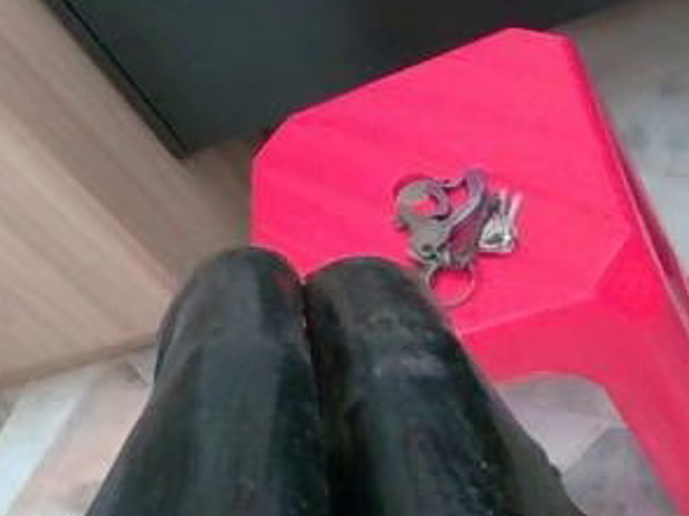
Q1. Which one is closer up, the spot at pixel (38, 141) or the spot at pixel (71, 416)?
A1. The spot at pixel (38, 141) sits closer.

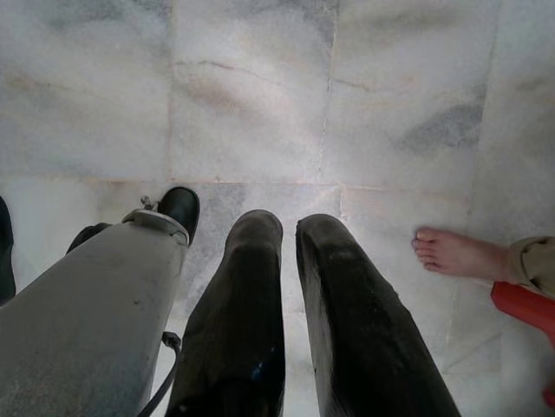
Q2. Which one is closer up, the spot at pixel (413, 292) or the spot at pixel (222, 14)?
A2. The spot at pixel (222, 14) sits closer.

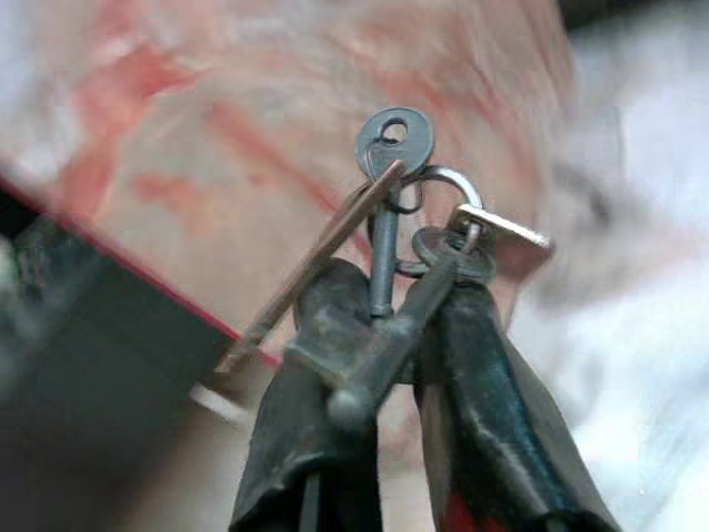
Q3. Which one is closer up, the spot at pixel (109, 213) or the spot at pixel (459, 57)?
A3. The spot at pixel (109, 213) sits closer.

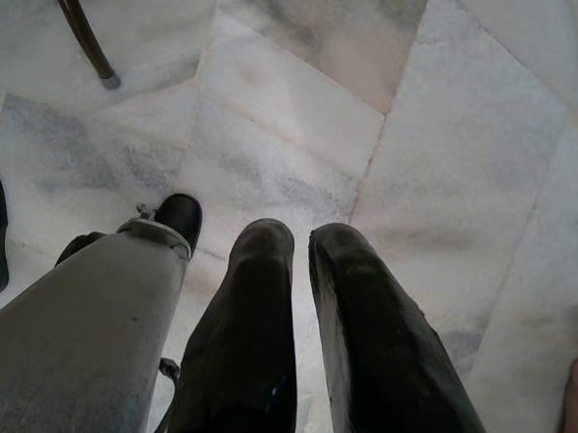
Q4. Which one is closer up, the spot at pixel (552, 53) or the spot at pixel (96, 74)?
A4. The spot at pixel (96, 74) sits closer.

